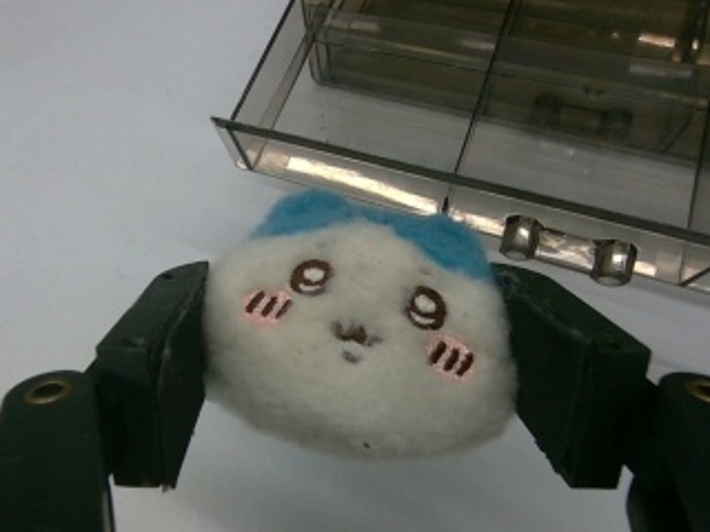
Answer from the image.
shallower of point <9, 362> and the small white plush toy at <360, 333>: small white plush toy at <360, 333>
shallower of point <593, 422> and point <242, 218>: point <593, 422>
shallower of point <447, 275> and point <136, 287>: point <447, 275>
shallower of point <45, 65> and point <418, 251>: point <418, 251>
the small white plush toy at <360, 333> to point <242, 218> dist (cm): 15
3D distance between point <418, 251> and point <45, 65> (cm): 28
